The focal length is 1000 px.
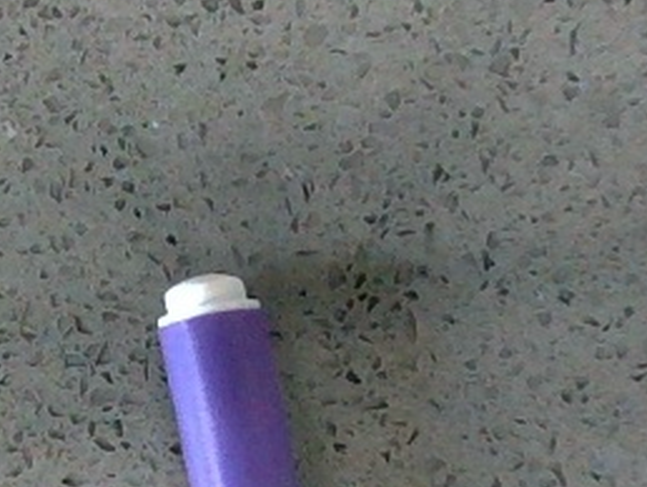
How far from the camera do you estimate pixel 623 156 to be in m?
0.158

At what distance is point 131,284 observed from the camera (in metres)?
0.152

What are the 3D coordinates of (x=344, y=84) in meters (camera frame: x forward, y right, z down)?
(0.159, 0.003, -0.024)

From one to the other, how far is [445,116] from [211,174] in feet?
0.122

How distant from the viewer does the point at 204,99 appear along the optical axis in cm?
15.7

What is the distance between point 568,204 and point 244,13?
0.191 feet

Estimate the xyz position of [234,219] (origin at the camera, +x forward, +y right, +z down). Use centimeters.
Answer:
(15.5, -1.4, -0.3)

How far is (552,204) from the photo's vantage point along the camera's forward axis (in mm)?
157

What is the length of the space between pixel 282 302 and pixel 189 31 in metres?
0.045

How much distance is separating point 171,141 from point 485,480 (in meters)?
0.070

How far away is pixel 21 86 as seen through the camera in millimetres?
157

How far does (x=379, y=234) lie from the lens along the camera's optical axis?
0.509 feet

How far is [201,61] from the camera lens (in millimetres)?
158

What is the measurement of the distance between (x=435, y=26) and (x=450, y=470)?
69 millimetres

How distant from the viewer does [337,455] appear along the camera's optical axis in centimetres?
14.9

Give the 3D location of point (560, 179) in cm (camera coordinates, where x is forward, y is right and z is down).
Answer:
(15.7, 3.6, -1.0)

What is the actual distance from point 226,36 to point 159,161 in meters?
0.022

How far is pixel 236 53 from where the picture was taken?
159 mm

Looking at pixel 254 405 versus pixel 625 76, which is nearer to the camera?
pixel 254 405
